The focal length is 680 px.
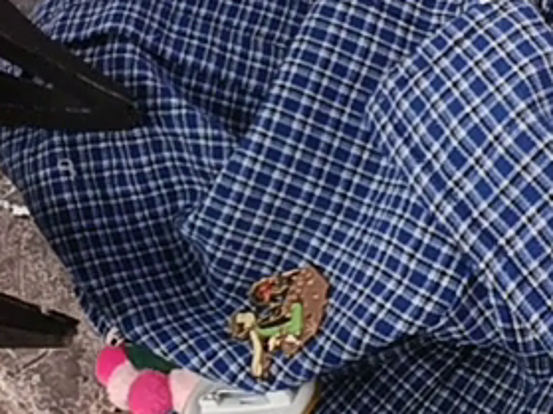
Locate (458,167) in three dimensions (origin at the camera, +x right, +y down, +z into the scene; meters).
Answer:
(0.043, -0.009, 0.157)

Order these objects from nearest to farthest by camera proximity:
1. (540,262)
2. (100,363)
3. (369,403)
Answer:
(540,262), (369,403), (100,363)

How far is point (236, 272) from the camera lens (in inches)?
7.74

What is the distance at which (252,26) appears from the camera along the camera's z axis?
0.707 ft

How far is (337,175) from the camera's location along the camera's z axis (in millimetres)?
186

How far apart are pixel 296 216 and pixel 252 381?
1.85 inches

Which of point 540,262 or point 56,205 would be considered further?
point 56,205

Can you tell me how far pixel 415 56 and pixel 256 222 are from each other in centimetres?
6.3

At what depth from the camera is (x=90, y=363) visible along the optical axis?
10.81 inches

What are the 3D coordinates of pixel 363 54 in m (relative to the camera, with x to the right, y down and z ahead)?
(0.024, -0.042, 0.184)

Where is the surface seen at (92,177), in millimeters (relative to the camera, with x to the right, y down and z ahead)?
(-57, -9, 206)

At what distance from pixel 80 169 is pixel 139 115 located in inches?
1.01

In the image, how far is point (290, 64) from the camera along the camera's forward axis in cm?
18.5

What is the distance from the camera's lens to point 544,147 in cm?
14.6

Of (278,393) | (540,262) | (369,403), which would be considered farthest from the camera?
(369,403)

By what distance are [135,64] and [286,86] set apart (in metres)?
0.055

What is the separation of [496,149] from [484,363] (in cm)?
7.8

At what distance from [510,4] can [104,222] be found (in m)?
0.133

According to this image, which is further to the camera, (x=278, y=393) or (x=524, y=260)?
(x=278, y=393)

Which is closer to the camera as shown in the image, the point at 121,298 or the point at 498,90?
the point at 498,90

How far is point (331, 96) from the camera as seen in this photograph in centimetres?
18.4

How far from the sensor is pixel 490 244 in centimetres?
15.3

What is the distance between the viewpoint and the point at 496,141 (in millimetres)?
152
